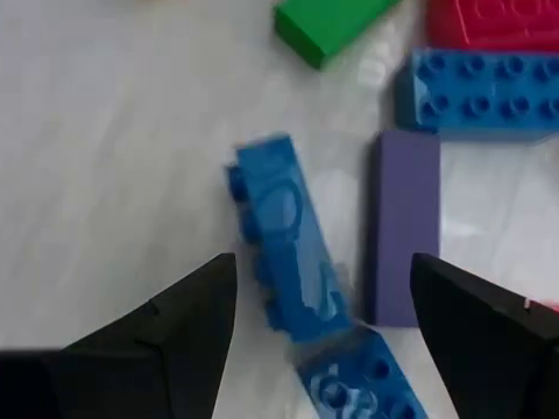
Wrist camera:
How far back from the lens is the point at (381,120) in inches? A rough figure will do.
7
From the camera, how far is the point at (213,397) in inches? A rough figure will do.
3
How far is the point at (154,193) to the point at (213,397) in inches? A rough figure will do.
4
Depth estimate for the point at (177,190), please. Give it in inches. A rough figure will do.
6
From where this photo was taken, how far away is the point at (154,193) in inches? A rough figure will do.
6
